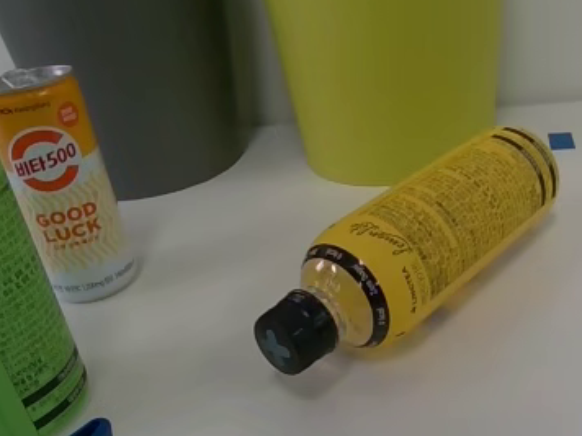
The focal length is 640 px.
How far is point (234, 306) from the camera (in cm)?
36.7
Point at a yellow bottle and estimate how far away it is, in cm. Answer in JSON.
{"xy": [386, 266], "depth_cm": 28.2}
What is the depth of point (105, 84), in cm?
48.1
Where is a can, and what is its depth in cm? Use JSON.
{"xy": [43, 133], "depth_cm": 33.8}
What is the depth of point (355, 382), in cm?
29.6
